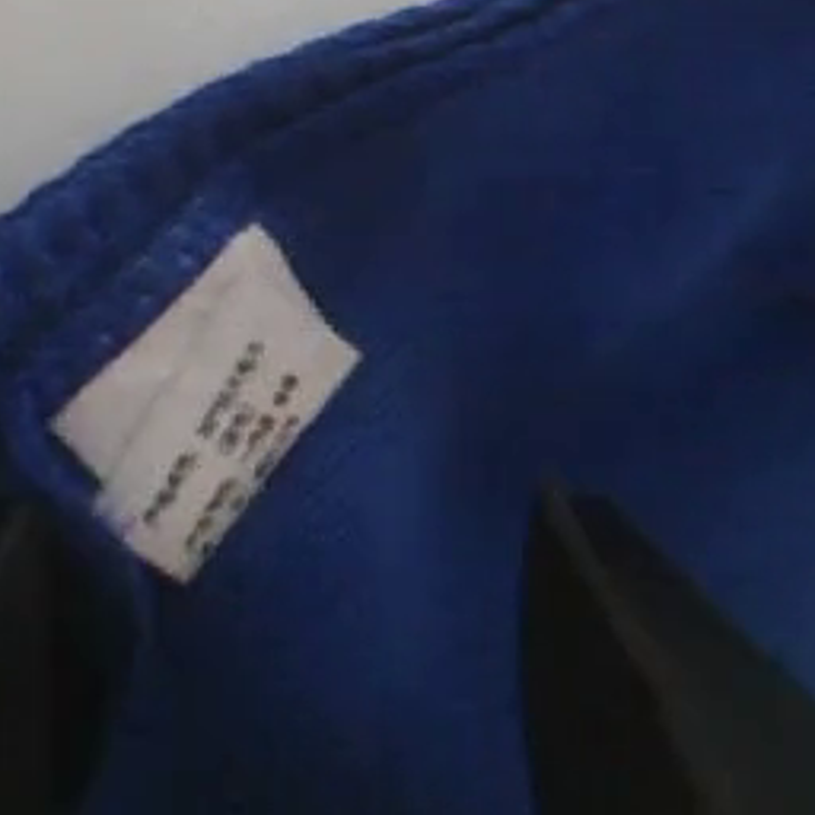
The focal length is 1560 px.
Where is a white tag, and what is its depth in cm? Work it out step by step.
Location: (208, 402)
Edge pixels: (99, 519), (313, 305)
Size in pixels = √((313 - 99)² + (519 - 305)²) = 303 px
Actual size ≈ 2.7 cm
Distance = focal length · actual size / size in pixels = 1560 · 2.7 / 303 = 13.9 cm
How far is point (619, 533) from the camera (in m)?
0.11
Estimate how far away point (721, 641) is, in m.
0.09
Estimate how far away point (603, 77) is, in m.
0.14
